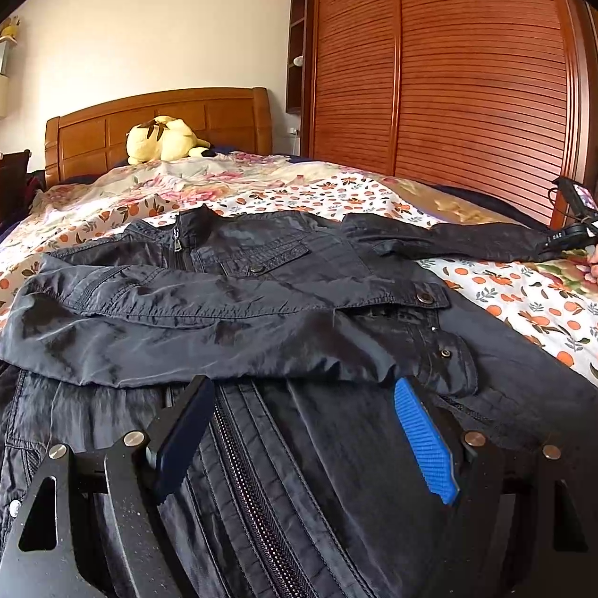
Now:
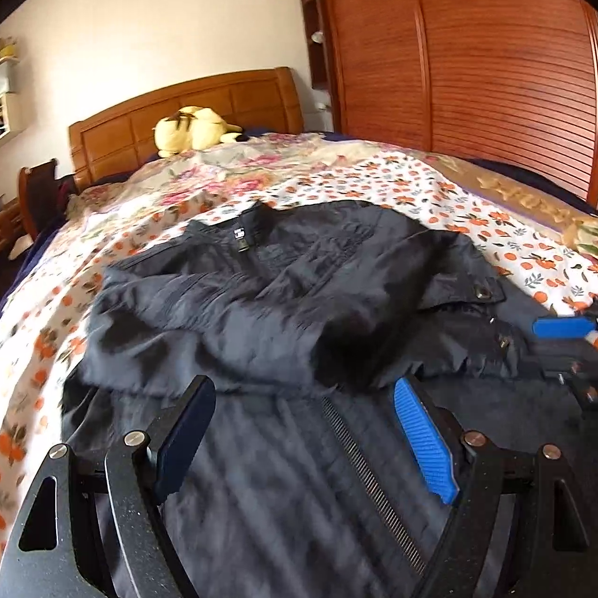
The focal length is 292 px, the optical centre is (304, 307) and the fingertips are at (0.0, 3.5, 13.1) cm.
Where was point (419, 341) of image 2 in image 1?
[338, 343]
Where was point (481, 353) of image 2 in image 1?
[413, 360]
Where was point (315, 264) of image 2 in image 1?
[244, 266]
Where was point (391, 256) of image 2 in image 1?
[328, 263]
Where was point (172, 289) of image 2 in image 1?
[94, 278]
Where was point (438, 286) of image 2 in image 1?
[370, 287]
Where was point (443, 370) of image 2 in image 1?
[365, 379]
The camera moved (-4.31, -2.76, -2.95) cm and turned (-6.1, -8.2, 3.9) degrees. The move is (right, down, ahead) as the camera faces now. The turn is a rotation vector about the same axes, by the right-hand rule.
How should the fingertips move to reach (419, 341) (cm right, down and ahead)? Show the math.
In image 1: (338, 343)
Lens distortion: too large to triangulate
Depth ≈ 22.3 cm
Right of the camera ≈ 9.4 cm
Down from the camera ≈ 2.8 cm
Offset = (right, down, depth) - fingertips = (9.4, 2.8, 22.3) - (0.0, 3.5, 13.1) = (9.4, -0.7, 9.2) cm
Between the fingers? no
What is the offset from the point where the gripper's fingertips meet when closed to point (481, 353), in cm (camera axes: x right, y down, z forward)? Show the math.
In image 1: (413, 360)
Lens distortion: too large to triangulate
Depth ≈ 20.5 cm
Right of the camera ≈ 14.5 cm
Down from the camera ≈ 3.7 cm
Offset = (right, down, depth) - fingertips = (14.5, 3.7, 20.5) - (0.0, 3.5, 13.1) = (14.5, 0.2, 7.4) cm
Between the fingers? no
